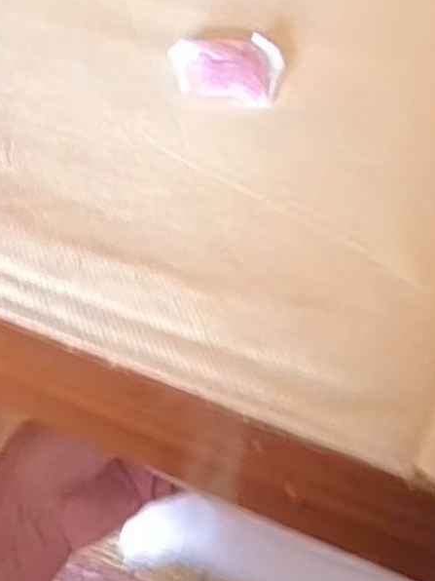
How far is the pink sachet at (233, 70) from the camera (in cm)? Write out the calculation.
Opposite edges: (173, 69), (285, 69)
True size: about 4.3 cm
Size in pixels = 285 - 173 = 112 px
Focal length: about 770 px
Depth = focal length * true size / size in pixels = 770 * 4.3 / 112 = 29.6 cm
